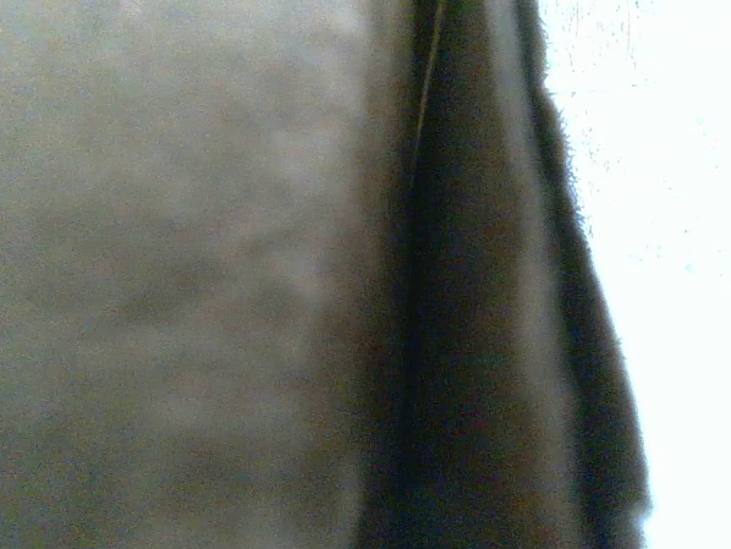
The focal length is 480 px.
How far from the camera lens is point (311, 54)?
0.477 ft

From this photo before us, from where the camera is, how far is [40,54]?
15.0 centimetres

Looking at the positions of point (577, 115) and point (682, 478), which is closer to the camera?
point (577, 115)

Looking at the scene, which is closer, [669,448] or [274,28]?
[274,28]

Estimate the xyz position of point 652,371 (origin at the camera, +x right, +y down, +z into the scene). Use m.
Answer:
(0.099, 0.033, 0.161)

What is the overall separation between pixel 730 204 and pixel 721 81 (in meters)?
0.038

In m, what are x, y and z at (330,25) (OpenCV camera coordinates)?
(-0.011, -0.076, 0.144)

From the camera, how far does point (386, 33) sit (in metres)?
0.143

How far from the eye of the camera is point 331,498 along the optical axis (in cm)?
7.4

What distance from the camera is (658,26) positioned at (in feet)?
0.461

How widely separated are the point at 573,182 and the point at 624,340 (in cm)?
5.7

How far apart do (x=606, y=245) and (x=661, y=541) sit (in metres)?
0.114

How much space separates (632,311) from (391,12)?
123 millimetres

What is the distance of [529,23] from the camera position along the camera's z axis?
14.2cm

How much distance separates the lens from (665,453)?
0.545 feet

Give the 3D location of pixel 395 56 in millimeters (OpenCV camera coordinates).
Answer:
(9, -66, 143)

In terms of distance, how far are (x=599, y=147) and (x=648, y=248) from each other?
0.037 meters

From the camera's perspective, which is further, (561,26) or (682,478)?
(682,478)

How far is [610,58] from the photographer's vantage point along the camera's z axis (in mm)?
143

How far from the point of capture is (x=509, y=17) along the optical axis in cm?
13.7

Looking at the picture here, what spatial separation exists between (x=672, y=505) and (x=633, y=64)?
0.154 meters
